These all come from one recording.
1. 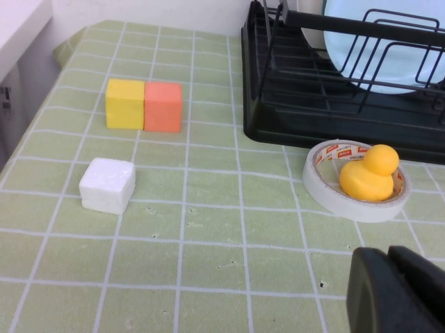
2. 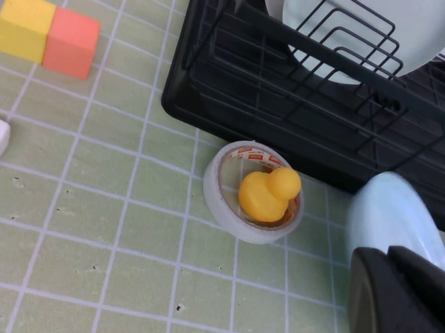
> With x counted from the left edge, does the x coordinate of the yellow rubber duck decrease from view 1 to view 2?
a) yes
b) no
a) yes
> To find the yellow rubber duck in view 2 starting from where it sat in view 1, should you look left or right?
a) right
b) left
b) left
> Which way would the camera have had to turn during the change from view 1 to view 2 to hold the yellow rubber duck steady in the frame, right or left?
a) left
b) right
a) left
